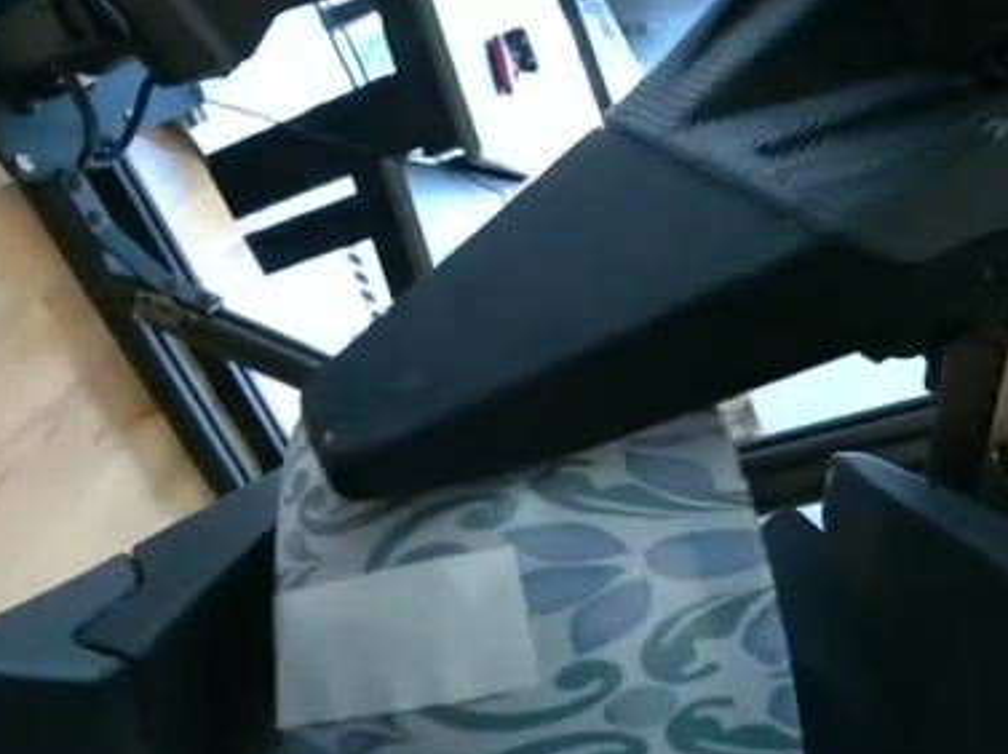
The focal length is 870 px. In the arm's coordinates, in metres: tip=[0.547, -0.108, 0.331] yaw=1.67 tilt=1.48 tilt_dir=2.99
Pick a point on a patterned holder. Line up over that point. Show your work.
Patterned holder: pixel (653, 725)
Spot straight below the gripper: (585, 488)
Error right in the image ~ -0.020 m (as if seen from straight overhead; perspective puts the point's pixel right of the landing spot)
Error up in the image ~ -0.045 m
Image right, in the arm's axes = (cos(yaw), sin(yaw)) = (cos(1.67), sin(1.67)) = (-0.099, 0.995)
Image up, in the arm's axes = (-sin(yaw), cos(yaw)) = (-0.995, -0.099)
Move = error right * image right + error up * image up = -0.020 * (-0.099, 0.995) + (-0.045) * (-0.995, -0.099) = (0.047, -0.015) m
Target = tip + move = (0.547, -0.108) + (0.047, -0.015) = (0.594, -0.123) m
Distance to move = sqrt(0.047**2 + (-0.015)**2) = 0.049 m
Lined up before moving (within 0.02 m)? 0.049 >= 0.02, so no
